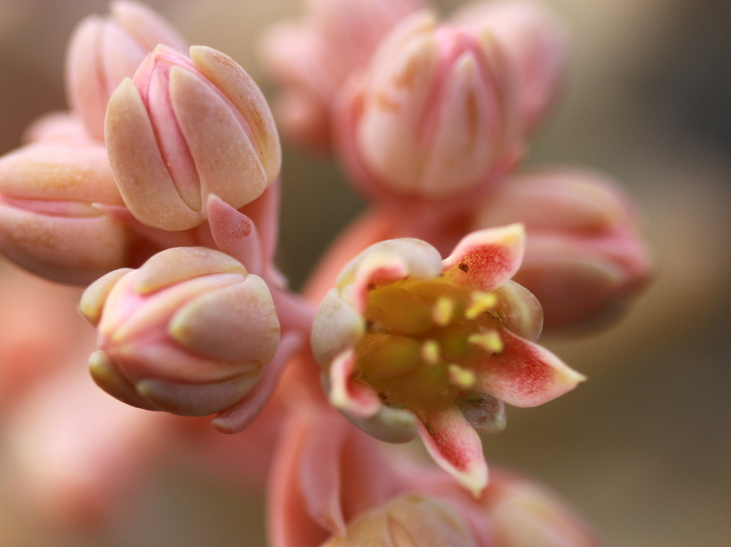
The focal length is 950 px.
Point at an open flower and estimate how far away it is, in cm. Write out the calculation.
Position in the image: (437, 344)
Opposite edges: (320, 306), (574, 386)
Span in pixels = √((574 - 320)² + (386 - 306)²) = 266 px
Physical span ≈ 1.1 cm
Depth = focal length · physical span / span in pixels = 950 · 1.1 / 266 = 3.9 cm
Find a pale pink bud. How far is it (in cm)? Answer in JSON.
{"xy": [182, 331], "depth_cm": 3.8}
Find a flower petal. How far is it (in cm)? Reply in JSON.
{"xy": [525, 373], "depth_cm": 4.0}
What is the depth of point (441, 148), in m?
0.052
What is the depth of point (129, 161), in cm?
4.0
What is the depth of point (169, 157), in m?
0.041
